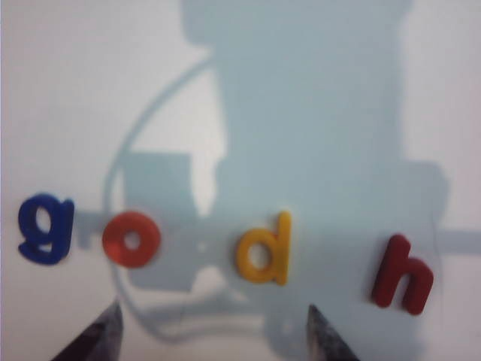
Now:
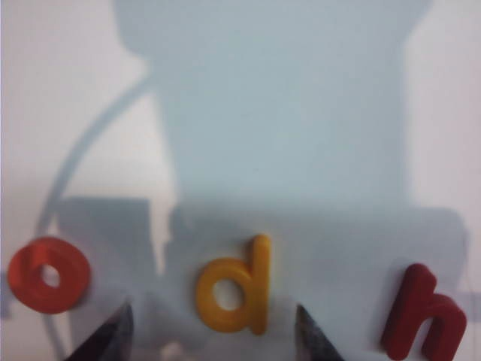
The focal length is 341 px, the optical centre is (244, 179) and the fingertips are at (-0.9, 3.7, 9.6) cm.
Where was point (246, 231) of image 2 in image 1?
[273, 207]
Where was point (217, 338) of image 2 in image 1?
[250, 288]
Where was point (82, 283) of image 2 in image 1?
[155, 245]
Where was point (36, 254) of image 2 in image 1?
[124, 223]
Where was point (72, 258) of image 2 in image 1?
[149, 226]
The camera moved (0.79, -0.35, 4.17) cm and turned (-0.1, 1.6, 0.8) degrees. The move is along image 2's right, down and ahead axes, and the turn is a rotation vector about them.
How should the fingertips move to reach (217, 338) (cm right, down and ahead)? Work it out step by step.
Match in image 1: (250, 288)
Lens distortion: small
With the camera's turn undone = (250, 288) rotated by (0.1, -1.6, -0.8) degrees = (242, 287)
Disparity in y = 287 - 338 = -51 px
Pixels from centre = 287 - 179 = 108 px
Depth = (focal length * move down - pixels from centre * move ahead) / disparity = (341 * (-0.35) - 108 * 4.17) / (-51) = (-119.35 - 450.36) / (-51) = -569.71 / (-51) = 11.2 cm
Right of the camera = (x - centre x) * depth / focal length = (217 - 244) * 11.2 / 341 = -0.9 cm
Down from the camera = (y - centre y) * depth / focal length = (338 - 179) * 11.2 / 341 = 5.2 cm
Offset = (right, down, depth) - fingertips = (-0.9, 5.2, 11.2) - (-0.9, 3.7, 9.6) = (0.0, 1.5, 1.6) cm
Is that point where the fingertips would close? no
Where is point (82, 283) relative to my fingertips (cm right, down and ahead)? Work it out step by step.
Match in image 1: (155, 245)
Lens distortion: small
With the camera's turn undone = (155, 245) rotated by (0.1, -1.6, -0.8) degrees = (146, 246)
Disparity in x = 146 - 82 = 64 px
Pixels from centre = 146 - 244 = -98 px
Depth = (focal length * move right - pixels from centre * move ahead) / disparity = (341 * 0.79 - (-98) * 4.17) / 64 = (269.39 - (-408.66)) / 64 = 678.05 / 64 = 10.6 cm
Right of the camera = (x - centre x) * depth / focal length = (82 - 244) * 10.6 / 341 = -5.0 cm
Down from the camera = (y - centre y) * depth / focal length = (283 - 179) * 10.6 / 341 = 3.2 cm
Offset = (right, down, depth) - fingertips = (-5.0, 3.2, 10.6) - (-0.9, 3.7, 9.6) = (-4.1, -0.5, 1.0) cm
Is that point where the fingertips would close? maybe
